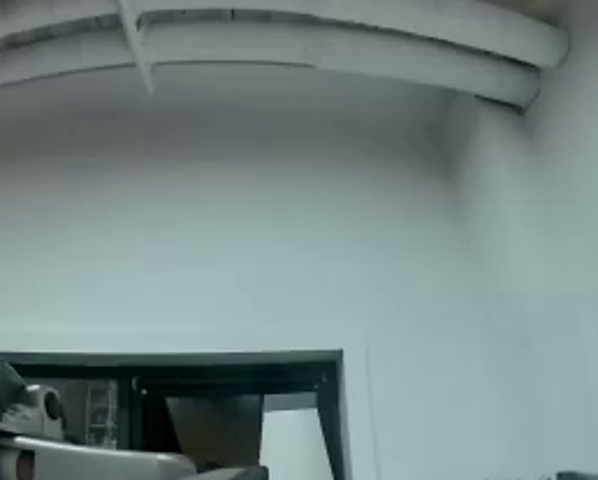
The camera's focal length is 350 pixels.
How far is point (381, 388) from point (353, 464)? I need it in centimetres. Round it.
31 cm
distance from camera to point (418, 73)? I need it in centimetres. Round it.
133 cm
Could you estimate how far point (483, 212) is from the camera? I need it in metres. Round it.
1.35 m
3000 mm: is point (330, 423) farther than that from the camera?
No
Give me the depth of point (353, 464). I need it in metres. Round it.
1.09 m
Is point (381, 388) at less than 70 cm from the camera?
No
